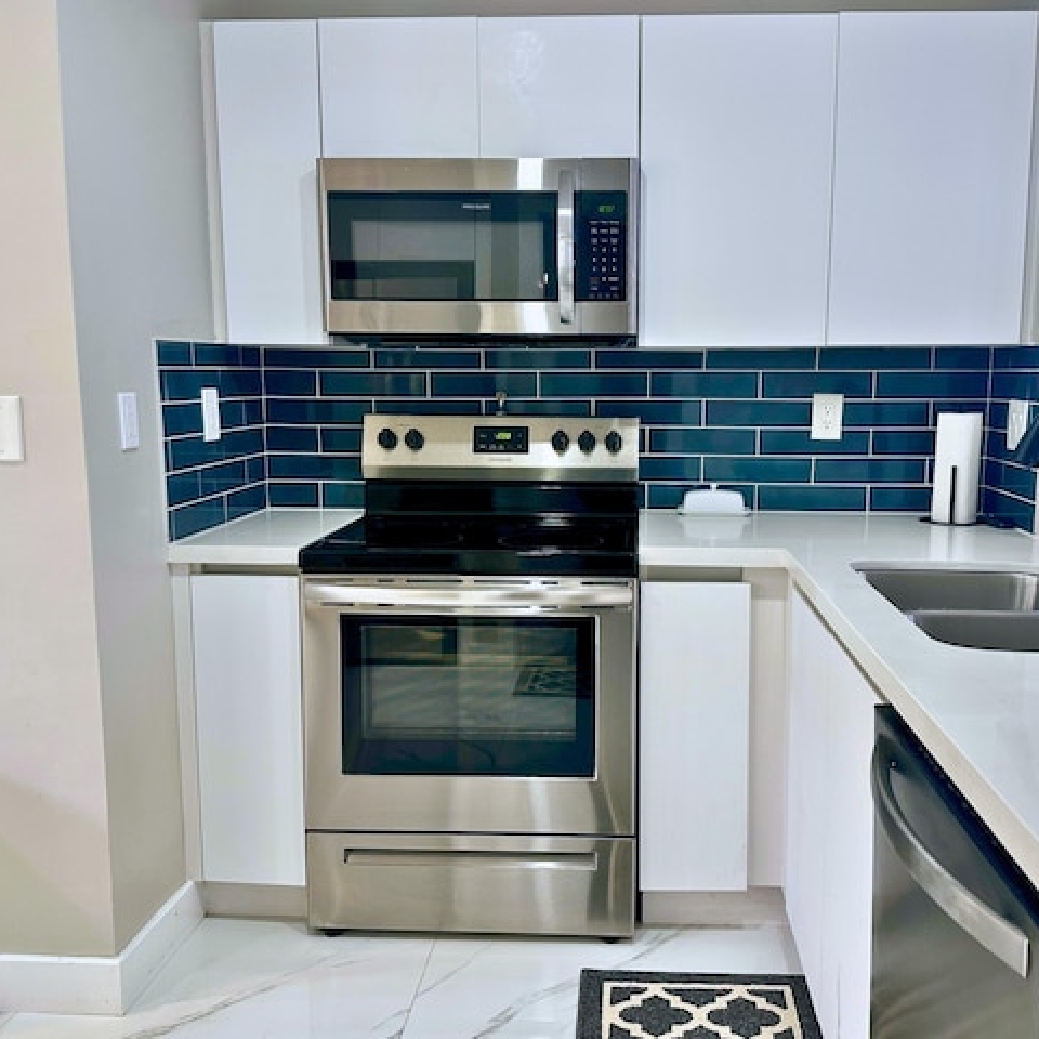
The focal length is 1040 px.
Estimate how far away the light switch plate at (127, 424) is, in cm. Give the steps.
Opposite edges: (126, 391), (130, 450)
Physical size ≈ 11.7 cm
Size in the image = √((130 − 126)² + (450 − 391)²) = 59 px
Depth = focal length × physical size ÷ size in the image = 1040 × 11.7 ÷ 59 = 206.2 cm
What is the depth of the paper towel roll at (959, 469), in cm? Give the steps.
Opposite edges: (960, 412), (953, 525)
Physical size ≈ 27.2 cm
Size in the image = √((960 − 953)² + (525 − 412)²) = 113 px
Depth = focal length × physical size ÷ size in the image = 1040 × 27.2 ÷ 113 = 250.3 cm
